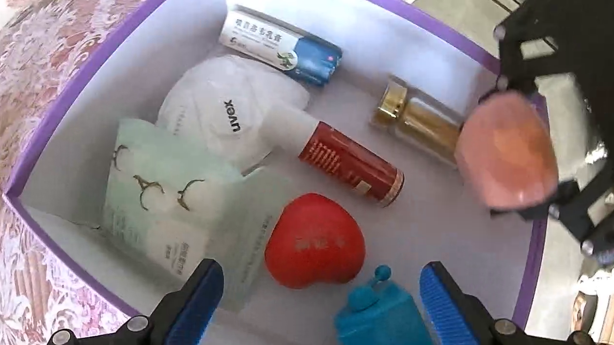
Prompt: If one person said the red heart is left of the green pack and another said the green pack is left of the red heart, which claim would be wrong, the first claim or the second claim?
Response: the first claim

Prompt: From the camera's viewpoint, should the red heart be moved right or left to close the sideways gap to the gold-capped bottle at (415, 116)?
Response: right

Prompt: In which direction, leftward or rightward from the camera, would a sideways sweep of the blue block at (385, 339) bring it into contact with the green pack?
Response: leftward

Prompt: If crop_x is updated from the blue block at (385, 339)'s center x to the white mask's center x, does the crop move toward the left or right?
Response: left

